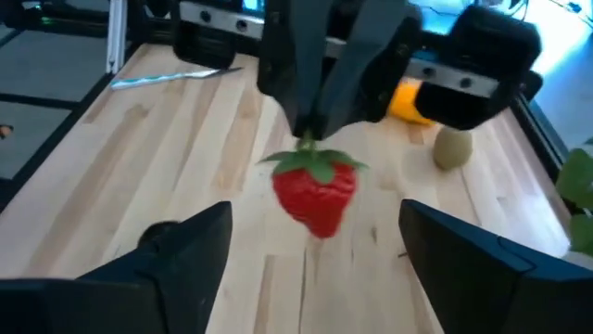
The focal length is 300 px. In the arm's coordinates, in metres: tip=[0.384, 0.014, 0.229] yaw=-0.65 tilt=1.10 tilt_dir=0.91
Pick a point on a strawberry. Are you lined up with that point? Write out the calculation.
Strawberry: at (315, 193)
Going straight down, the gripper lands at: (323, 220)
Error right in the image ≈ -0.003 m
Error up in the image ≈ 0.008 m
Image right, in the arm's axes = (cos(yaw), sin(yaw)) = (cos(-0.65), sin(-0.65)) = (0.796, -0.605)
Image up, in the arm's axes = (-sin(yaw), cos(yaw)) = (0.605, 0.796)
Move = error right × image right + error up × image up = -0.003 × (0.796, -0.605) + 0.008 × (0.605, 0.796) = (0.002, 0.008) m
Goal = tip + move = (0.384, 0.014) + (0.002, 0.008) = (0.386, 0.022) m
Length of the move = √(0.002² + 0.008²) = 0.008 m
Lined up (within 0.02 m)? 0.008 < 0.02, so yes
